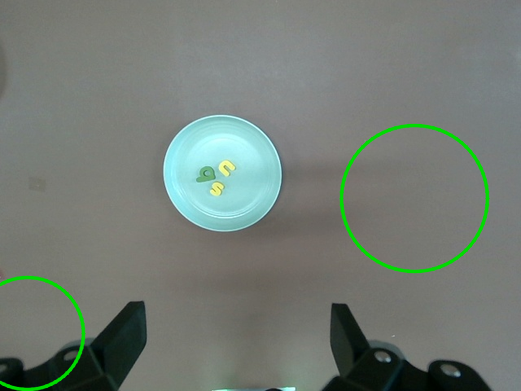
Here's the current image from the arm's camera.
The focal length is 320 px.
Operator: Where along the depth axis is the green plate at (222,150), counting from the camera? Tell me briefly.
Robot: About 53.4 cm from the camera.
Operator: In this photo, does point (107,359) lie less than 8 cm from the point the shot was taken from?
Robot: Nope.
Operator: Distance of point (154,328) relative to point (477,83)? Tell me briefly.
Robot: Roughly 72.8 cm in a straight line.
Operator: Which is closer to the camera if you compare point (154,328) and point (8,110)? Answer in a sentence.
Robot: That's point (8,110).
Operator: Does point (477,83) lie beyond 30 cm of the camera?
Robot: Yep.
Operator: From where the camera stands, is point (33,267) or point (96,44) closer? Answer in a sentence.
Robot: Point (96,44) is nearer the lens.
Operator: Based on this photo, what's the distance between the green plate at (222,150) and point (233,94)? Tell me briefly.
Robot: ~9.5 cm
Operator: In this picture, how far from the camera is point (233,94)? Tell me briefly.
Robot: About 52.0 cm.
